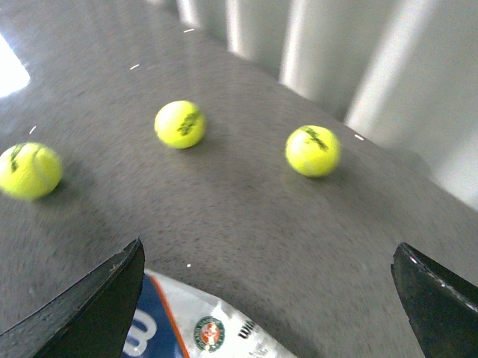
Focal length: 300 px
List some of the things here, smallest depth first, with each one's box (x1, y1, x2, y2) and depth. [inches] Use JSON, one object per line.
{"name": "blue and white bag", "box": [122, 270, 295, 358], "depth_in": 10.4}
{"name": "yellow tennis ball", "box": [0, 142, 62, 200], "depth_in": 14.0}
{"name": "yellow tennis ball", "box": [285, 125, 341, 177], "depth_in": 14.7}
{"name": "yellow tennis ball", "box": [155, 101, 205, 148], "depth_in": 16.0}

